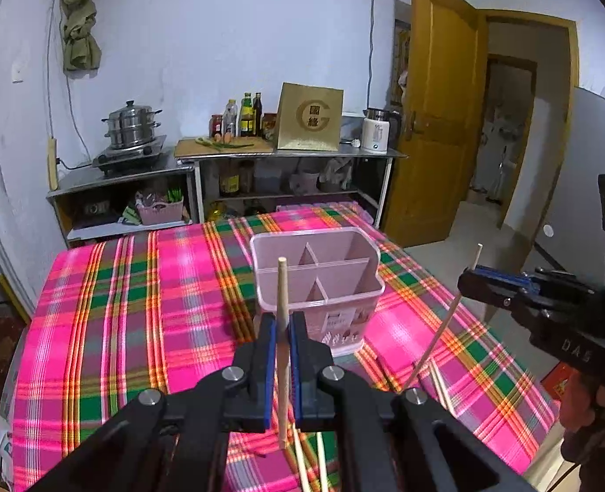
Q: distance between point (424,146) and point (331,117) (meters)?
0.72

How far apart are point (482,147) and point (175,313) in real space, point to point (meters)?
3.87

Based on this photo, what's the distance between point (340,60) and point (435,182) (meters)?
1.02

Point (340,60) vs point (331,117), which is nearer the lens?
point (331,117)

